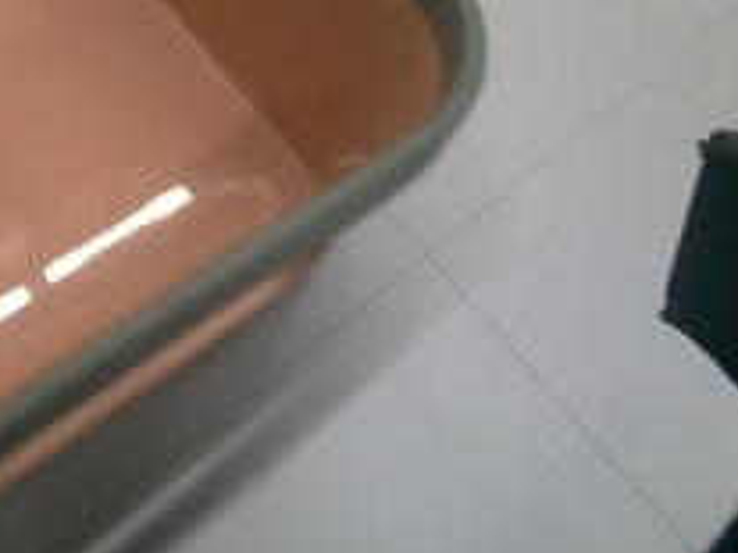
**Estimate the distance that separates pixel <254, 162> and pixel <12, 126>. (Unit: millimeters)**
71 millimeters.

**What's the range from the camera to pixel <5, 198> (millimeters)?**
198 millimeters.

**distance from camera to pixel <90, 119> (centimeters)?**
21.5 centimeters.

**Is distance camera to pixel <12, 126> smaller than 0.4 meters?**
Yes.

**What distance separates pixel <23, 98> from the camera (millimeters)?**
210 millimeters.

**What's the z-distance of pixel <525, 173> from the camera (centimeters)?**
25.9 centimeters.

